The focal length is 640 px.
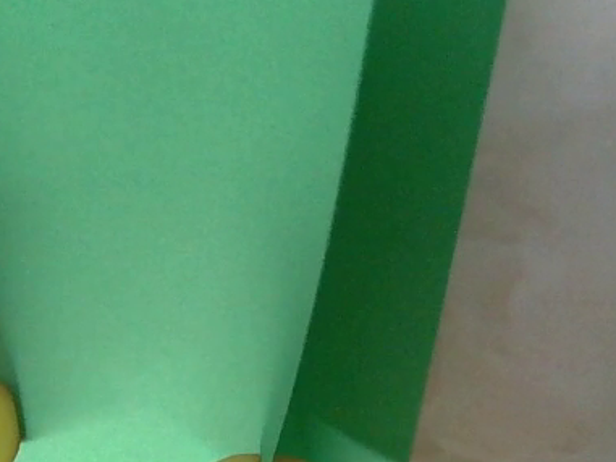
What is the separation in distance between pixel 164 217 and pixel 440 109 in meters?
0.04

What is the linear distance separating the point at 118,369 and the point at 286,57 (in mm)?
59

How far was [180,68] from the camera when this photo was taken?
9.0 centimetres

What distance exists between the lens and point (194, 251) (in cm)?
9.5

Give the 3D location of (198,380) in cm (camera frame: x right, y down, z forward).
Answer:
(-1.8, 2.4, 10.0)

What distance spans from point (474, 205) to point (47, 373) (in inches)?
3.13

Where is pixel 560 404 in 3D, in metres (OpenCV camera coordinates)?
(0.032, 0.022, 0.084)

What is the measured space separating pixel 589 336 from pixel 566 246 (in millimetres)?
12

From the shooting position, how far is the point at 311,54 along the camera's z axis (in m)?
0.08

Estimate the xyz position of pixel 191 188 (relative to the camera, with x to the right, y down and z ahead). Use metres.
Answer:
(-0.017, -0.006, 0.093)

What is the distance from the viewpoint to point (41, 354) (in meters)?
0.11

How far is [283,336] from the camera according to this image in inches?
3.70

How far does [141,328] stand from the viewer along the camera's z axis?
102 millimetres

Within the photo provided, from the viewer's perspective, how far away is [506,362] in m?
0.09

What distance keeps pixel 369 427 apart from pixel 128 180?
5.3cm

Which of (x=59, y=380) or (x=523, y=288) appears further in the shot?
(x=59, y=380)

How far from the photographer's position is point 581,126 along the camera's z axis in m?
0.07

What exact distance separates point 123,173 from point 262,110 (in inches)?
0.98

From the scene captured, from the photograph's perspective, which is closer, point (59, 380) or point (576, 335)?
point (576, 335)

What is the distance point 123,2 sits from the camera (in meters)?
0.09
